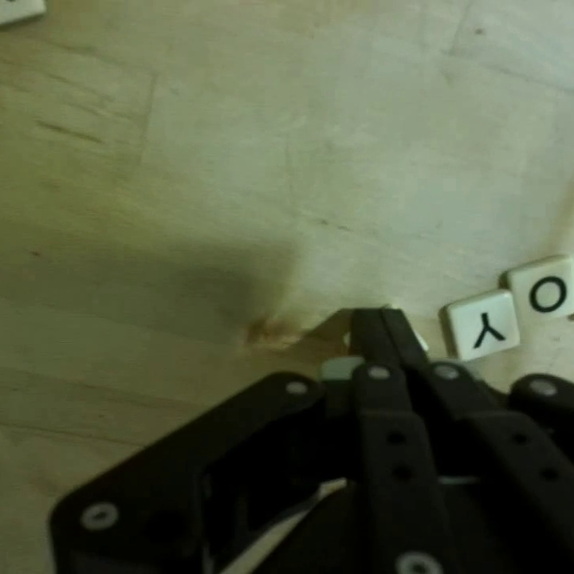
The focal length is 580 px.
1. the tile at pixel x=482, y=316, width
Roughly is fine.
19 mm.
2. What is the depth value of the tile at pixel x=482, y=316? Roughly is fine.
170 mm.
